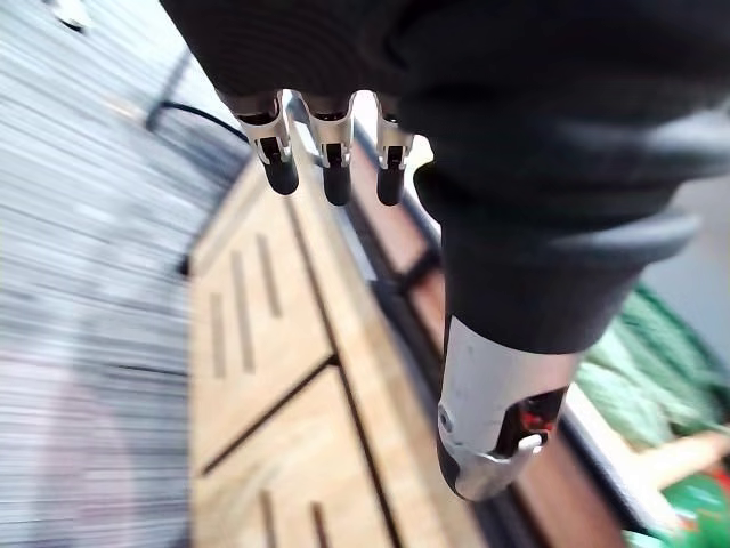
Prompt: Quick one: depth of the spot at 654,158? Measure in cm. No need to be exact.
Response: About 5 cm.

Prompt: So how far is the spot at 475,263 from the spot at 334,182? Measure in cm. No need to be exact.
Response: Looks like 13 cm.

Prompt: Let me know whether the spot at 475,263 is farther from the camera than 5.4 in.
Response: no

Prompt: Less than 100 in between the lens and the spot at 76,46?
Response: yes

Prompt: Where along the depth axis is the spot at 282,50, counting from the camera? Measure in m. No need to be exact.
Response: The camera is 0.07 m from the spot at 282,50.

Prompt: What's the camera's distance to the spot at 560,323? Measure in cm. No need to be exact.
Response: Estimated at 7 cm.

